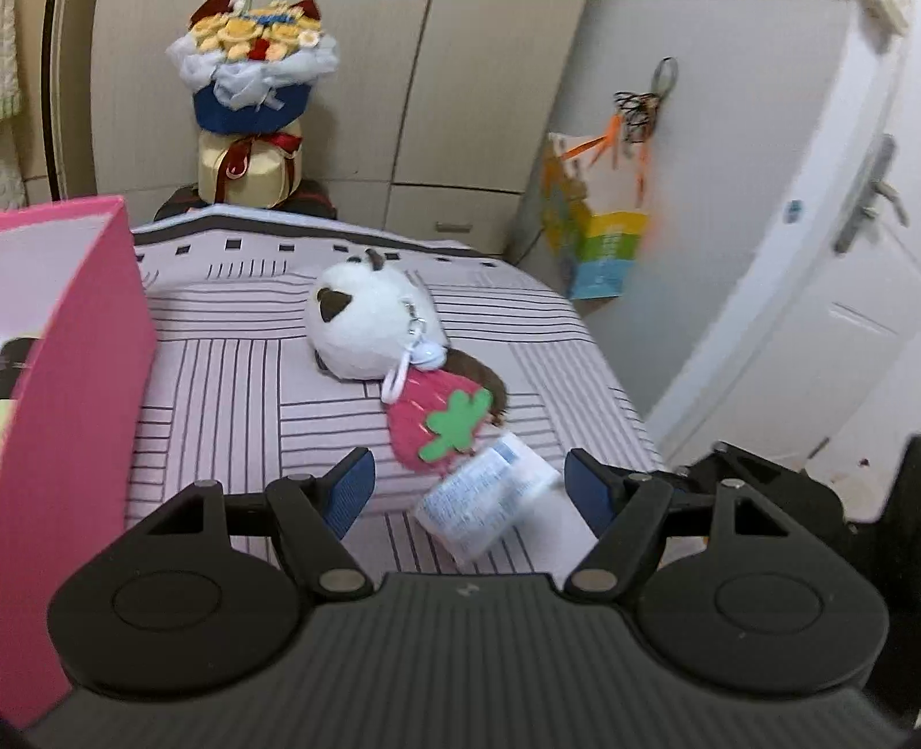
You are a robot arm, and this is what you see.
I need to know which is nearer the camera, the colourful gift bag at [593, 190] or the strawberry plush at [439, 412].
The strawberry plush
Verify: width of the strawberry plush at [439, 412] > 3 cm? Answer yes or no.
Yes
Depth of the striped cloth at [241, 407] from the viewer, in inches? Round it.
9 in
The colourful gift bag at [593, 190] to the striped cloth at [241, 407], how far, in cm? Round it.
55 cm
